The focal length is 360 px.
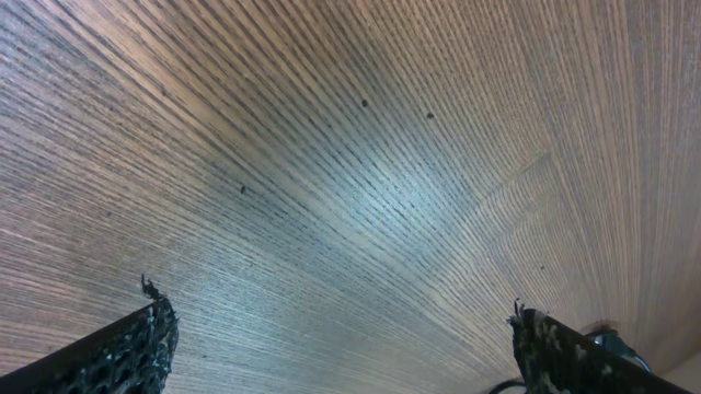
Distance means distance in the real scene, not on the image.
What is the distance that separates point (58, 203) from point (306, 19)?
3.41 inches

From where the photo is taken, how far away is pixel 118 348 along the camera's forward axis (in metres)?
0.07

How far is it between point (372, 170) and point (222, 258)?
0.07m

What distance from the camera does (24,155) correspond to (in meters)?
0.09

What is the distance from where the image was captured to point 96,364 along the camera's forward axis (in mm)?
66

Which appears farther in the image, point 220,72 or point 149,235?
point 149,235

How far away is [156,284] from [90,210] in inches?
1.47

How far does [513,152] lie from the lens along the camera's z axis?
0.16 m

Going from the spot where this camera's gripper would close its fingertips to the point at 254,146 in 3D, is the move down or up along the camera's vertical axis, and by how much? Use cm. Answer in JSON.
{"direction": "up", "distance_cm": 5.0}

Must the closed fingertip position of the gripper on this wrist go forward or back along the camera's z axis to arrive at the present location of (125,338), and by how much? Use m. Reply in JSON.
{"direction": "back", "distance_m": 0.021}

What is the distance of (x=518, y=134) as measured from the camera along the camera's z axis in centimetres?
15.3

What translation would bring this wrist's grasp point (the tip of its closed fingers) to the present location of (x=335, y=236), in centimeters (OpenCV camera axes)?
(-0.5, -1.8, 5.3)

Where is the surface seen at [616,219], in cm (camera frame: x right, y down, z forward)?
(18.0, 1.5, 23.9)

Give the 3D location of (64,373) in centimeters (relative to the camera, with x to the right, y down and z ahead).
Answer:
(-4.8, 3.0, 5.9)

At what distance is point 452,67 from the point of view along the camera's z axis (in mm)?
122

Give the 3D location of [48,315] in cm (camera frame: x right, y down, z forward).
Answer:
(-10.3, 4.0, 11.9)

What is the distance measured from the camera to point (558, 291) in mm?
273

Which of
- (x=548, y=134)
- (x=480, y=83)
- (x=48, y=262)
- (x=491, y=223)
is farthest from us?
(x=491, y=223)

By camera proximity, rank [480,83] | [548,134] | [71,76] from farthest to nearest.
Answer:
[548,134] → [480,83] → [71,76]

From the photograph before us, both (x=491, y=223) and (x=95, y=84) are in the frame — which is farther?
(x=491, y=223)

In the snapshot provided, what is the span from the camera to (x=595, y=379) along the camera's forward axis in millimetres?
67

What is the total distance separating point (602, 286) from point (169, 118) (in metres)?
0.35

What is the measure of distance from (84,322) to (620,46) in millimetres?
234

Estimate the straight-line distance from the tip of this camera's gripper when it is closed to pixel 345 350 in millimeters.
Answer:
123

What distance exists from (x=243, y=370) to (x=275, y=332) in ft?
0.10

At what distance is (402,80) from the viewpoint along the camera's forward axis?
117mm

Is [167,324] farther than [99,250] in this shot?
No
